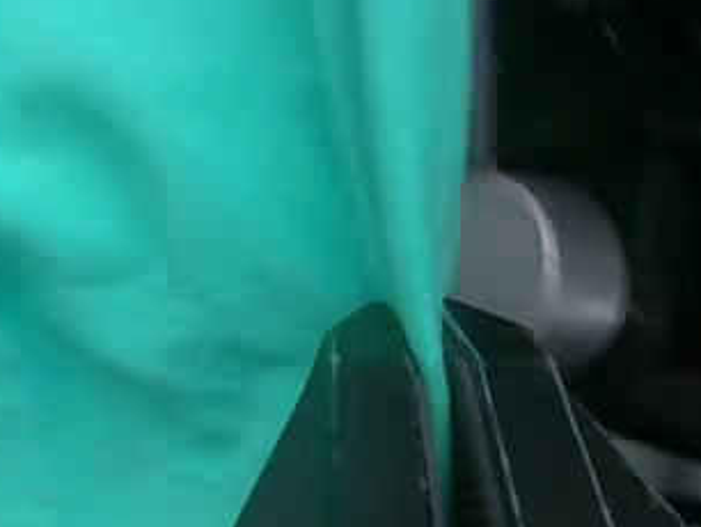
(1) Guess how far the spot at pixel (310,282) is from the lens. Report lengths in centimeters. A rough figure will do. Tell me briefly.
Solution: The camera sees the spot at pixel (310,282) at a depth of 10 centimeters.
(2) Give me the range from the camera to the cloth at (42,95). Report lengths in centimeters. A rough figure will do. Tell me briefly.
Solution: Relative to the camera, the cloth at (42,95) sits at a depth of 10 centimeters.
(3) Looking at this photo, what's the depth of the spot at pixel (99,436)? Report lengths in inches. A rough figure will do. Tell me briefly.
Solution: From the lens, the spot at pixel (99,436) is about 4 inches away.
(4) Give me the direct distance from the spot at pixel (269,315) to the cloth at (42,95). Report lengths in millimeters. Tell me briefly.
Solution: The Euclidean distance from the spot at pixel (269,315) to the cloth at (42,95) measures 37 millimeters.
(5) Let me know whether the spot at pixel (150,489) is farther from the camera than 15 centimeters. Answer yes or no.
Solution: no
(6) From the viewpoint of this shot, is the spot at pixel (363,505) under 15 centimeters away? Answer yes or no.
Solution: yes
